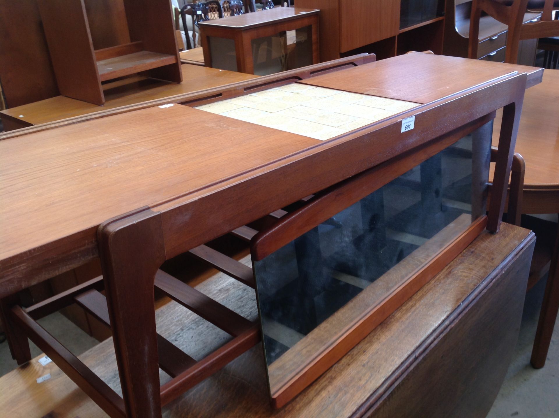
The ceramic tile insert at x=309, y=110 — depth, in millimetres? around 1718 millimetres
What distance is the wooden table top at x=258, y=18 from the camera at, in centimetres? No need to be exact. around 309 centimetres
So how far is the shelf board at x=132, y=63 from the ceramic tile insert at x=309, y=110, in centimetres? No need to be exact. around 110 centimetres
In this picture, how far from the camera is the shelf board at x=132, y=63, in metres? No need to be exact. around 2.61 metres
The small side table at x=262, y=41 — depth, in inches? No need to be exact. around 118 inches
